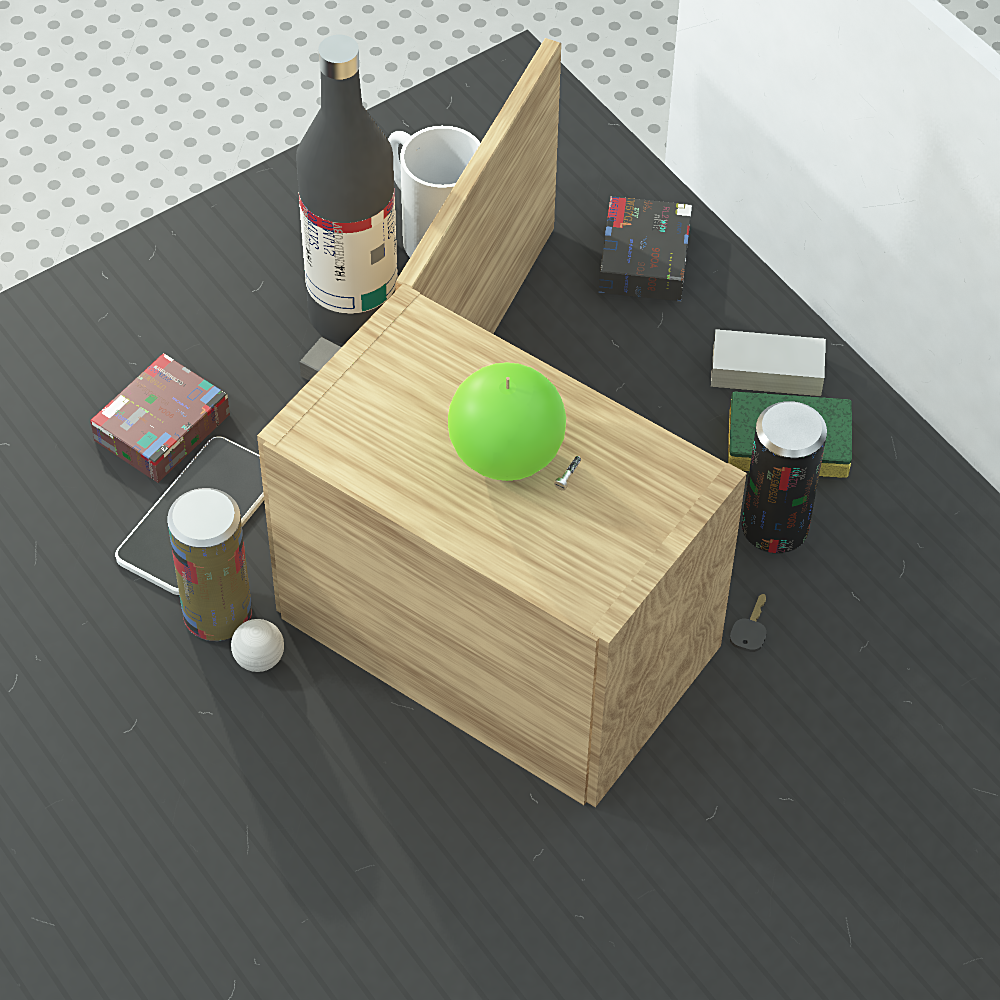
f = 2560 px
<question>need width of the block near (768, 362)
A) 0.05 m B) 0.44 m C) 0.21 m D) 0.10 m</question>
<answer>A) 0.05 m</answer>
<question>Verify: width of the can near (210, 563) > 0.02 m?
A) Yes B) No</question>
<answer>A) Yes</answer>
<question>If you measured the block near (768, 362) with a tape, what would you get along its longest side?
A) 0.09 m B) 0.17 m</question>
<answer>A) 0.09 m</answer>
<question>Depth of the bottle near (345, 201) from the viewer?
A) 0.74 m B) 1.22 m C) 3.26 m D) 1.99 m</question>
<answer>D) 1.99 m</answer>
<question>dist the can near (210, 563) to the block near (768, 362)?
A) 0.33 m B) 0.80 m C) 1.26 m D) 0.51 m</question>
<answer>D) 0.51 m</answer>
